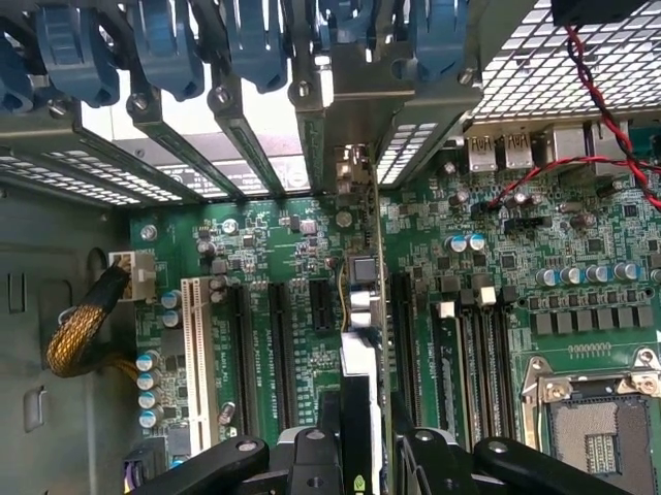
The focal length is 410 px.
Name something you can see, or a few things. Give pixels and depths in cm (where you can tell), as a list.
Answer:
- blue retaining clips (166, 46): 8.6 cm
- gpu (362, 308)
- yellow braided cable (77, 331)

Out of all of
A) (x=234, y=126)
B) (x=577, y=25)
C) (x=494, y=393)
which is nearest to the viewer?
(x=577, y=25)

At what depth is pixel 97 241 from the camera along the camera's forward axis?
0.19 metres

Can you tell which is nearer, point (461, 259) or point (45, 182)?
point (45, 182)

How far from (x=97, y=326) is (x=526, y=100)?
0.18 metres

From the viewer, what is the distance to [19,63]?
93 mm

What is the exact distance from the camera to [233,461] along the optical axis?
0.288 ft

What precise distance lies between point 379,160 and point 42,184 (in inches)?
4.81

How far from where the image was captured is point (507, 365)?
0.672ft

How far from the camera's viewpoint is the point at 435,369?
207 millimetres

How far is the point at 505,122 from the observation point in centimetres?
17.9

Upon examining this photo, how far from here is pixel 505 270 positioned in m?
0.21

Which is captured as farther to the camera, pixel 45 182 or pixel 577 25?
pixel 45 182

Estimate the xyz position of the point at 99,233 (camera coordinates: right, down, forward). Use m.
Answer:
(-0.111, -0.009, 0.195)

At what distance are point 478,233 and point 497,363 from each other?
0.07 metres

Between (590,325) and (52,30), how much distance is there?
23.9cm

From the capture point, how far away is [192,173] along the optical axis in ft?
0.52

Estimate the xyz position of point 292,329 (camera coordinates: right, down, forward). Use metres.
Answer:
(-0.019, 0.039, 0.207)
